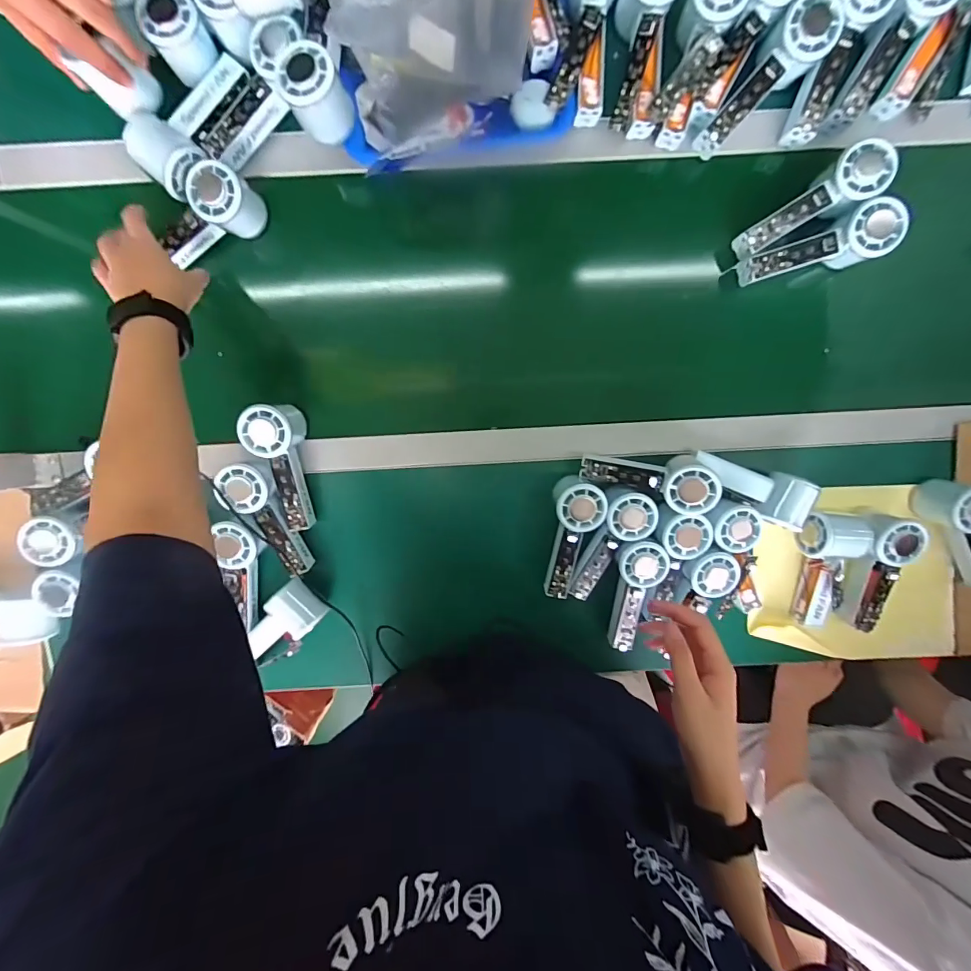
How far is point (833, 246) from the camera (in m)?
0.463
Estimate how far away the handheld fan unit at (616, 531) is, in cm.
51.3
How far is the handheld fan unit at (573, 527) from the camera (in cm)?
52.2
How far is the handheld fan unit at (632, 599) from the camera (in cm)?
53.5
